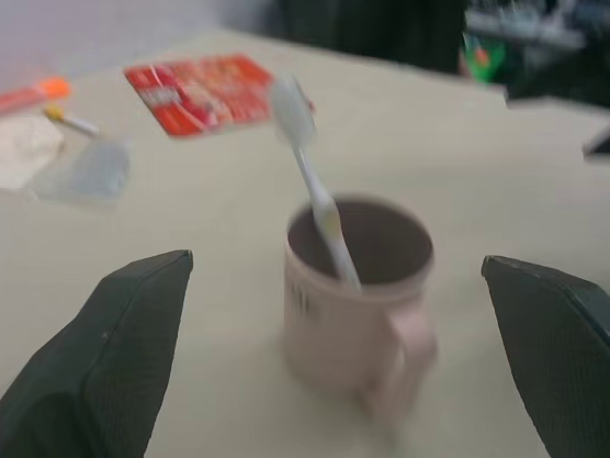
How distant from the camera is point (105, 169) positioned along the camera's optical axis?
0.45 m

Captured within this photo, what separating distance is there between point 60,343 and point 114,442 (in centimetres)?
1.7

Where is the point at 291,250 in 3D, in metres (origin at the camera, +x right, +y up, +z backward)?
(-0.007, -0.011, -0.208)

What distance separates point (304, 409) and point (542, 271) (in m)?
0.19

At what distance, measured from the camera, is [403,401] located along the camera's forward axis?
22.2 centimetres

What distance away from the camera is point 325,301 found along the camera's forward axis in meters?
0.20

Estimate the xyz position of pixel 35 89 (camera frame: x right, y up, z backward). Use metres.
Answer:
(-0.359, 0.186, -0.579)

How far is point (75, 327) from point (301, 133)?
182 mm

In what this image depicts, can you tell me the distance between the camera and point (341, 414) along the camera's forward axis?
0.790 feet

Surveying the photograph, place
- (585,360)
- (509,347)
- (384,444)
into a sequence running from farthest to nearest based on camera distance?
1. (384,444)
2. (509,347)
3. (585,360)

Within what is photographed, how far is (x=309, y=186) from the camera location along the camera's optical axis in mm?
228

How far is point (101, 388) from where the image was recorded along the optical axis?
60 millimetres

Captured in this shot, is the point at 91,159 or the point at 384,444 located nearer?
the point at 384,444

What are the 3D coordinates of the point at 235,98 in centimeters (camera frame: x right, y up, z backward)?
(-9.7, 18.2, -60.9)

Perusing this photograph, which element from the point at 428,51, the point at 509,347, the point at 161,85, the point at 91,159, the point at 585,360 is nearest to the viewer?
the point at 585,360

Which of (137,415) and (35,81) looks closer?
(137,415)

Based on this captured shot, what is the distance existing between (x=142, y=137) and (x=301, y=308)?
0.38 meters

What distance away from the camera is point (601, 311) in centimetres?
6.8

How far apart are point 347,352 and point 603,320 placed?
16.0 cm

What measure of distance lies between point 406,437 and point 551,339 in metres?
0.18

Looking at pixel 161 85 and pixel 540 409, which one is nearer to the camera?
pixel 540 409

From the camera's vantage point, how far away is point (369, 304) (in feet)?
0.63

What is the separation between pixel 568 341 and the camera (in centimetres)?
7.0
